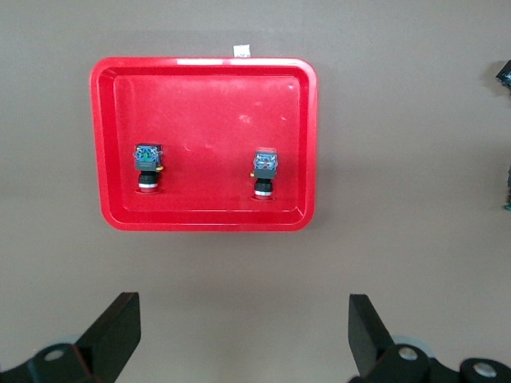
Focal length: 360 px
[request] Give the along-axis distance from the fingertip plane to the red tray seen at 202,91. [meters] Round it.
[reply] 0.39 meters
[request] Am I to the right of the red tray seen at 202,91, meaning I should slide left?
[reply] Yes
